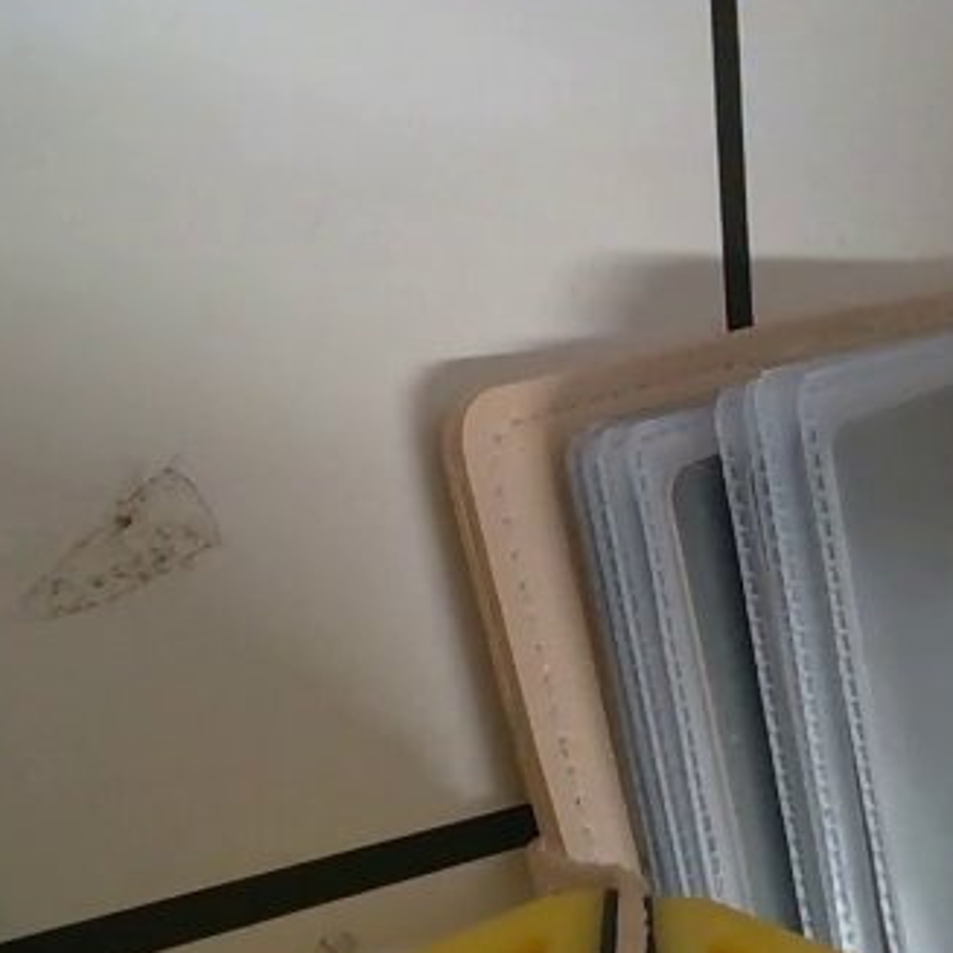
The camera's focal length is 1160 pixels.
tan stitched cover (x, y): (511, 584)
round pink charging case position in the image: No round pink charging case in this image.
